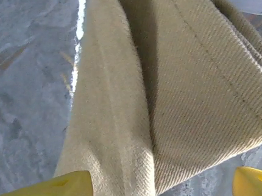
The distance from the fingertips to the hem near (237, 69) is 5.2 centimeters.
